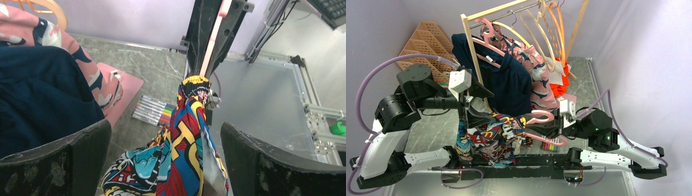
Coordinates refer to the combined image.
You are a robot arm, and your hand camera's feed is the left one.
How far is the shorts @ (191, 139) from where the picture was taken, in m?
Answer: The camera is 0.164m from the shorts @ (191, 139).
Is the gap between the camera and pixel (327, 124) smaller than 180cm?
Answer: yep
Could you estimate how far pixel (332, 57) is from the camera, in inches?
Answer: Approximately 41.6in.
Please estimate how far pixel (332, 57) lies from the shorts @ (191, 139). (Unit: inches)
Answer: About 50.6in, straight-line.
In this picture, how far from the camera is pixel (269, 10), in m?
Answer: Approximately 0.717m.
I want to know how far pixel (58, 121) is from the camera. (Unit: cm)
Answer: Roughly 31.3cm.
